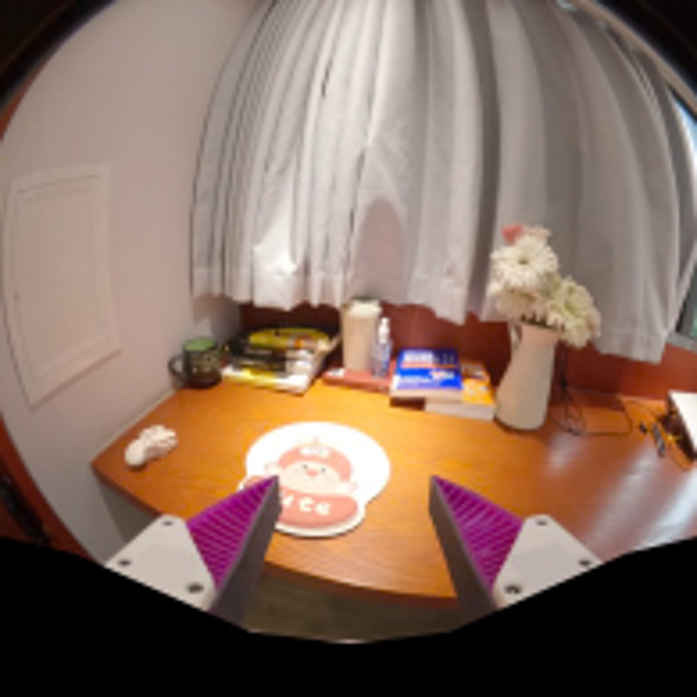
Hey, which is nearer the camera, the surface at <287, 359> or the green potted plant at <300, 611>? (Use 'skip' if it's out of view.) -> skip
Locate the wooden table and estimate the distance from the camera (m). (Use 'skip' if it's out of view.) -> <559, 480>, 0.412 meters
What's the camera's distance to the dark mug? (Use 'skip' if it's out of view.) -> 0.630 meters.
